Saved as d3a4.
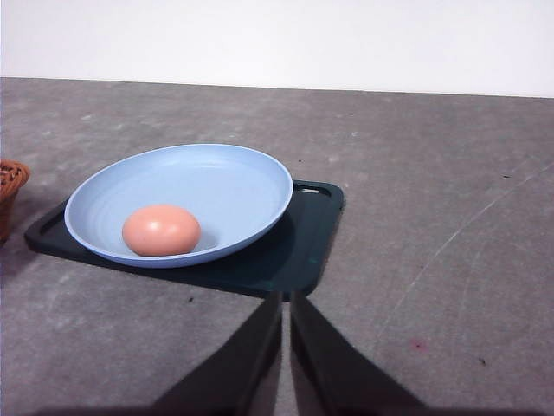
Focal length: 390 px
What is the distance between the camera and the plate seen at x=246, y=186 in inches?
Measured from the camera, the plate seen at x=246, y=186 is 16 inches away.
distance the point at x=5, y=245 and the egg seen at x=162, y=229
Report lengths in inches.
The point at x=5, y=245 and the egg seen at x=162, y=229 are 7 inches apart.
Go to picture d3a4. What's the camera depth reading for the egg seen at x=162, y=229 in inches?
The camera is separated from the egg seen at x=162, y=229 by 11 inches.
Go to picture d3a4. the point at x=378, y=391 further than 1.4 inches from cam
Yes
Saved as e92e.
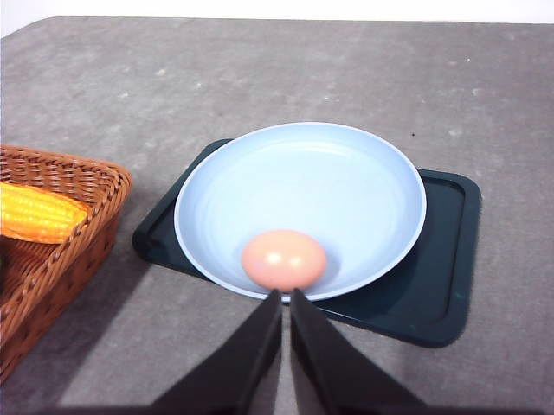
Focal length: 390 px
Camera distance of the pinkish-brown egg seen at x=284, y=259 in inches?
The picture puts the pinkish-brown egg seen at x=284, y=259 at a depth of 10 inches.
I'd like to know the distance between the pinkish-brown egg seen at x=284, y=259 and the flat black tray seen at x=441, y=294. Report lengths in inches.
The distance from the pinkish-brown egg seen at x=284, y=259 to the flat black tray seen at x=441, y=294 is 4 inches.
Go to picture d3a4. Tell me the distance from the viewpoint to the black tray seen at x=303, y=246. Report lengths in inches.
Relative to the camera, the black tray seen at x=303, y=246 sits at a depth of 13 inches.
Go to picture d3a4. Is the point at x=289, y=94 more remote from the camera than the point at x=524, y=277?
Yes
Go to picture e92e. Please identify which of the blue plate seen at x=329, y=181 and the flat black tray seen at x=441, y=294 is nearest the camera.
The blue plate seen at x=329, y=181 and the flat black tray seen at x=441, y=294 differ in depth, and the closer of them is the flat black tray.
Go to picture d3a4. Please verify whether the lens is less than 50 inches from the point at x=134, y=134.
Yes
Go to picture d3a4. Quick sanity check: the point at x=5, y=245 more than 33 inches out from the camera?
No
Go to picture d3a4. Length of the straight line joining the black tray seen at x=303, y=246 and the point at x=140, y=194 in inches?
The black tray seen at x=303, y=246 and the point at x=140, y=194 sit about 7 inches from each other.
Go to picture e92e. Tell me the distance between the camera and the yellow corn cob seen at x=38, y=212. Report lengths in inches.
The estimated depth of the yellow corn cob seen at x=38, y=212 from the camera is 12 inches.
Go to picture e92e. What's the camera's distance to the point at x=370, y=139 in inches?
The depth at the point at x=370, y=139 is 14 inches.
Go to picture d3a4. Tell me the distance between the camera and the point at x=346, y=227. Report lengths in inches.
The depth at the point at x=346, y=227 is 14 inches.
